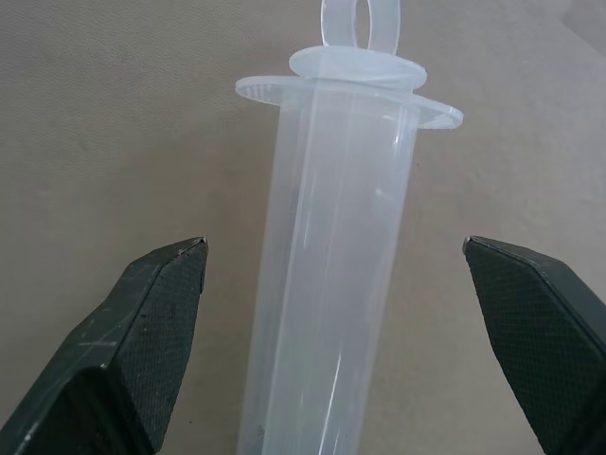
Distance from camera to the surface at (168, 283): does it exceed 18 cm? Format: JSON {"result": false}
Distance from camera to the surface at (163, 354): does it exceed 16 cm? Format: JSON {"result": false}
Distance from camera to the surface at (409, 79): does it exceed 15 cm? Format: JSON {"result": false}
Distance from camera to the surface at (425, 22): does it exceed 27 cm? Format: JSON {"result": false}
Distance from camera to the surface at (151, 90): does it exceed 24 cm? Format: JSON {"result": false}
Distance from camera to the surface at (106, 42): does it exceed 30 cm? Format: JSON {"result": false}
